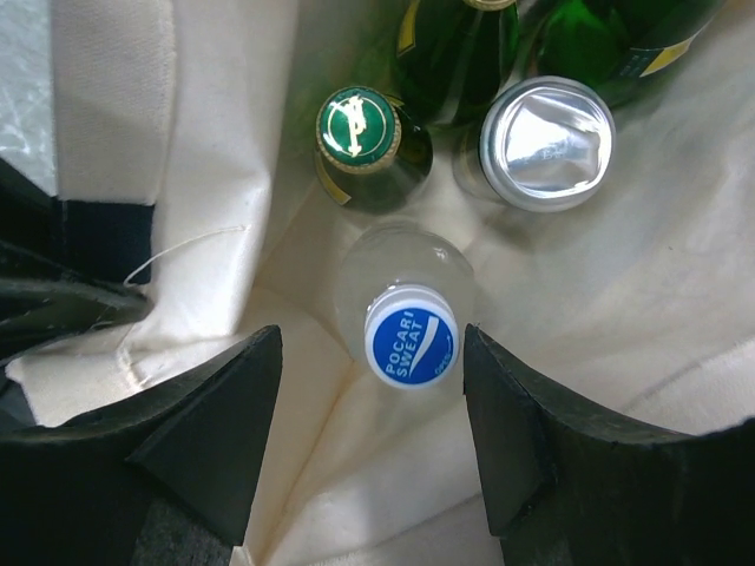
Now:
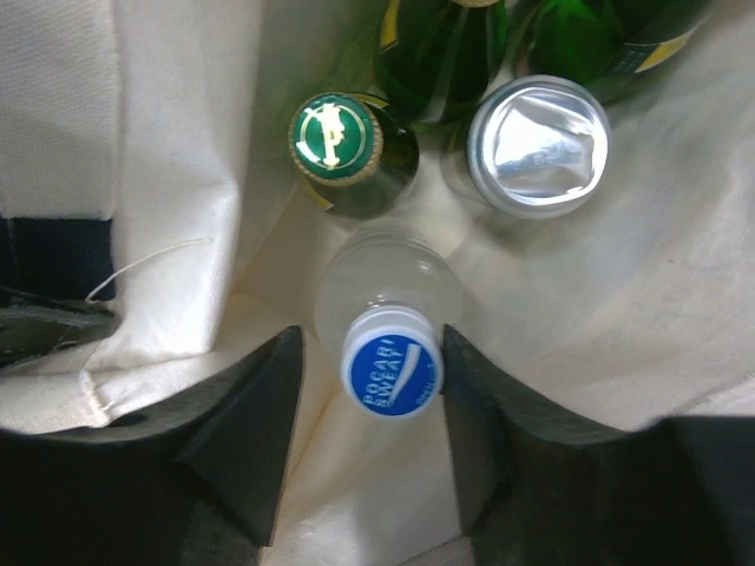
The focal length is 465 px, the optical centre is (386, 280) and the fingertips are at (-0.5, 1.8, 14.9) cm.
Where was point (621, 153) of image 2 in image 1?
[625, 153]
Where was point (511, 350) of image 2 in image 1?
[519, 338]
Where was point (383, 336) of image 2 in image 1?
[404, 309]
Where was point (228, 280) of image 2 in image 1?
[254, 267]
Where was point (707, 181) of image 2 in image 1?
[705, 174]
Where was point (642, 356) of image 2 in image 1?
[641, 334]
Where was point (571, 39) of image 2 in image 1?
[579, 45]
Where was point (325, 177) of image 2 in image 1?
[348, 164]
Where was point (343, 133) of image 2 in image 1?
[366, 123]
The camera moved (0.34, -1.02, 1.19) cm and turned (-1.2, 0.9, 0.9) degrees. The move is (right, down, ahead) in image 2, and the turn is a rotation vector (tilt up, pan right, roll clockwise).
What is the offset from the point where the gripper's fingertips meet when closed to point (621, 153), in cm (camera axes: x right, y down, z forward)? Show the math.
Same point in image 1: (625, 153)
Lens distortion: small
Without the rotation = (625, 153) rotated by (1.2, -0.9, -0.9) degrees = (615, 140)
Parallax in y = 140 - 153 = -13 px
Pixels from centre = 140 - 280 = -140 px
Depth = (focal length * move down - pixels from centre * move ahead) / parallax = (465 * (-1.02) - (-140) * 1.19) / (-13) = (-474.3 - (-166.6)) / (-13) = -307.7 / (-13) = 23.7 cm
Right of the camera = (x - centre x) * depth / focal length = (621 - 386) * 23.7 / 465 = 12.0 cm
Down from the camera = (y - centre y) * depth / focal length = (153 - 280) * 23.7 / 465 = -6.5 cm
Offset = (right, down, depth) - fingertips = (12.0, -6.5, 23.7) - (-0.5, 1.8, 14.9) = (12.5, -8.3, 8.8) cm
If I closed now, would that point be between the fingertips? no
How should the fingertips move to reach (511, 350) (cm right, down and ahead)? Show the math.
Same point in image 1: (519, 338)
Lens distortion: small
Without the rotation = (519, 338) rotated by (1.2, -0.9, -0.9) degrees = (512, 326)
Parallax in y = 326 - 350 = -24 px
Pixels from centre = 326 - 280 = 46 px
Depth = (focal length * move down - pixels from centre * move ahead) / parallax = (465 * (-1.02) - 46 * 1.19) / (-24) = (-474.3 - 54.74) / (-24) = -529.04 / (-24) = 22.0 cm
Right of the camera = (x - centre x) * depth / focal length = (511 - 386) * 22.0 / 465 = 5.9 cm
Down from the camera = (y - centre y) * depth / focal length = (350 - 280) * 22.0 / 465 = 3.3 cm
Offset = (right, down, depth) - fingertips = (5.9, 3.3, 22.0) - (-0.5, 1.8, 14.9) = (6.4, 1.5, 7.1) cm
If I closed now, would that point be between the fingertips? no
